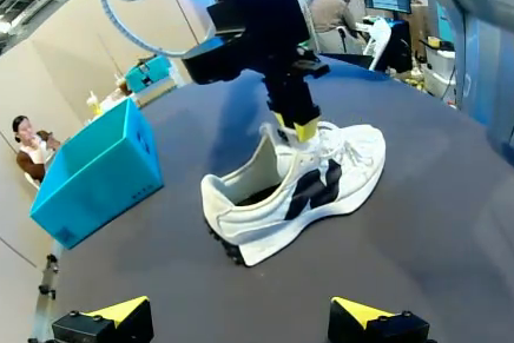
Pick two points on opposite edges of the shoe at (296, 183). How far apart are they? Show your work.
True span: about 14.1 cm
Opposite edges: (264, 124), (316, 220)
Apparent span = sqrt((316 - 264)^2 + (220 - 124)^2) = 109 px
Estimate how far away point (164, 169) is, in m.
0.560
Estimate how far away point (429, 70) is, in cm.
145.9
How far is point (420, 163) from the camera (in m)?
0.325
